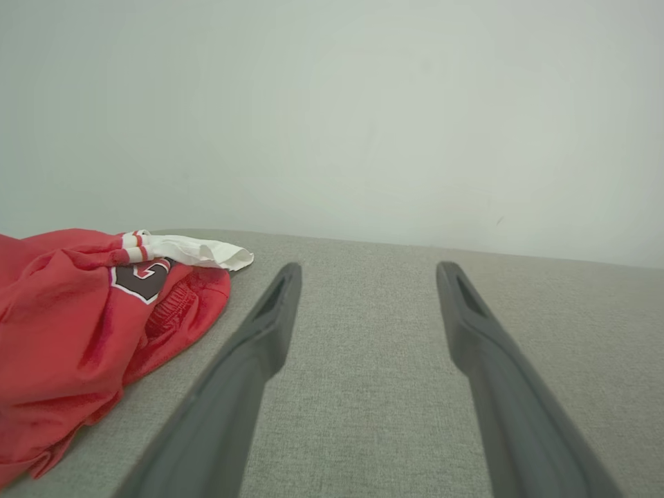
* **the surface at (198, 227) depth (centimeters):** 67.6
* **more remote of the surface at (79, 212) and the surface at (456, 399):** surface at (79, 212)
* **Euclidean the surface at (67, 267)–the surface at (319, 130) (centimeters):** 44.5
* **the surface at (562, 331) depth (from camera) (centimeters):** 30.9
